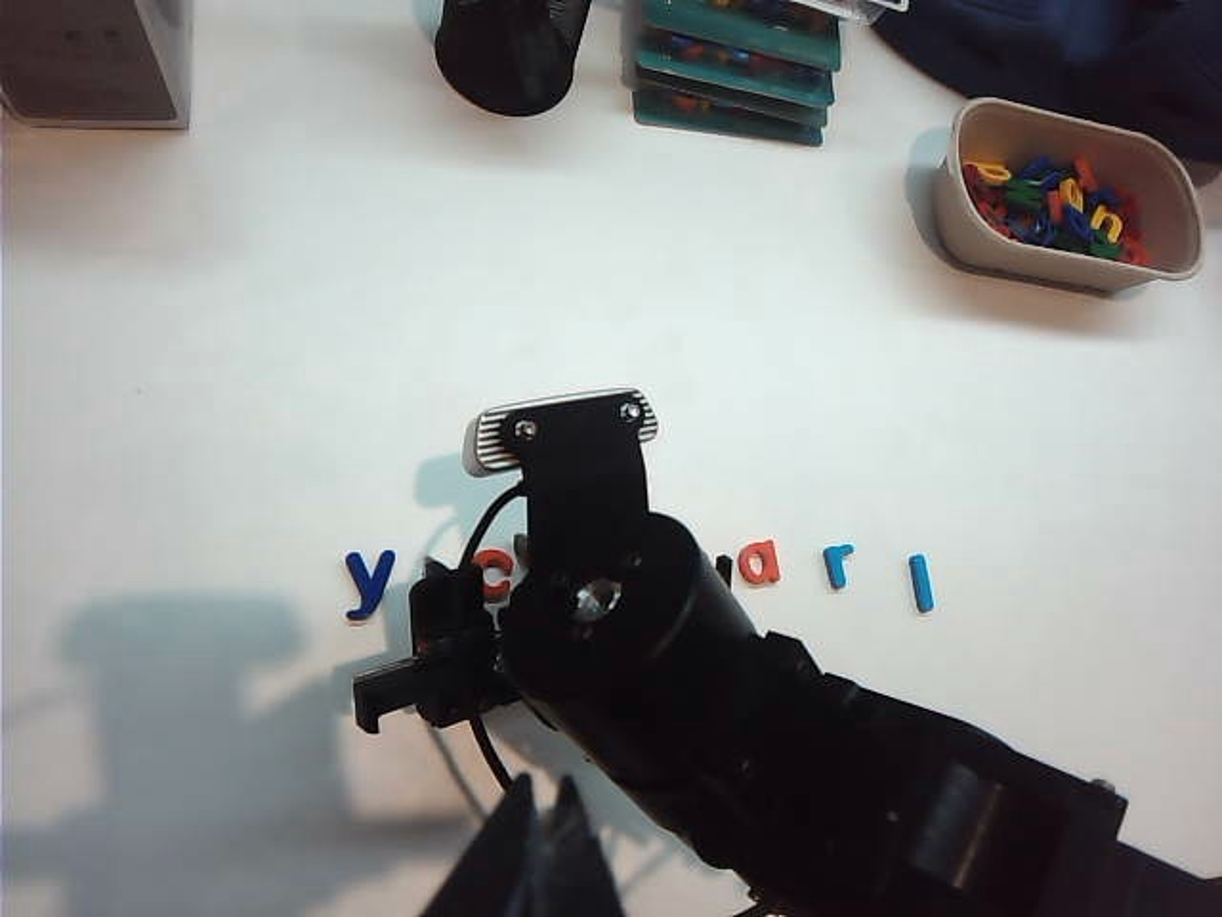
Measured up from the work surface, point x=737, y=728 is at 8 inches.
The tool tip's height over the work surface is 13 inches.
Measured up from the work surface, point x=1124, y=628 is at 0 inches.
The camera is 17 inches above the work surface.
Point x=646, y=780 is 8 inches above the work surface.
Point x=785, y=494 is 0 inches above the work surface.
